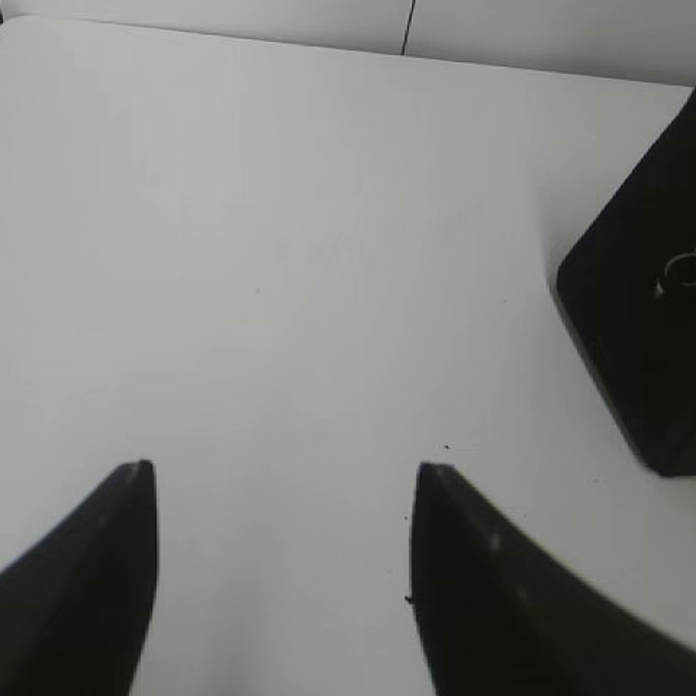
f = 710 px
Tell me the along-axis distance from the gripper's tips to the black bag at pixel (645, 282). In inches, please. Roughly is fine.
approx. 11 inches
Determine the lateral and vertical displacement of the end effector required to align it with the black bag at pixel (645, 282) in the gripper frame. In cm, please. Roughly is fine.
20 centimeters right, 5 centimeters down
